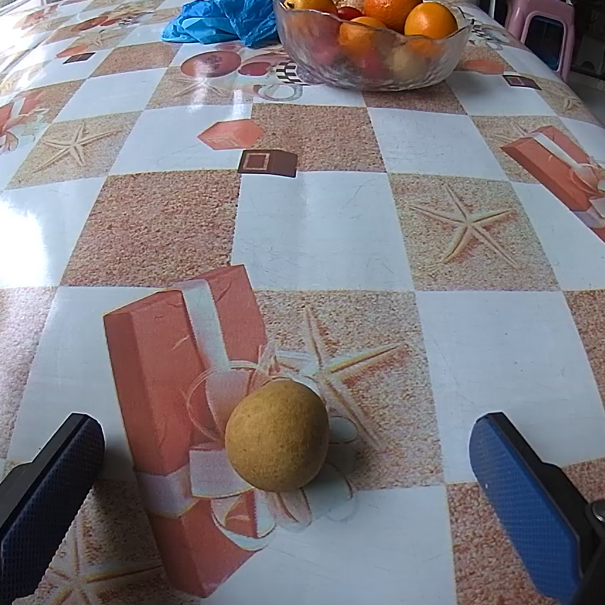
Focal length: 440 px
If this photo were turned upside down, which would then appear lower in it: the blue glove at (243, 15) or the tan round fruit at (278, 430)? the blue glove
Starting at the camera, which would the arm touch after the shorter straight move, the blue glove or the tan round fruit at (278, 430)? the tan round fruit
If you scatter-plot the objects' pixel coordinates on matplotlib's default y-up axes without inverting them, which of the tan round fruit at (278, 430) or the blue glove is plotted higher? the tan round fruit
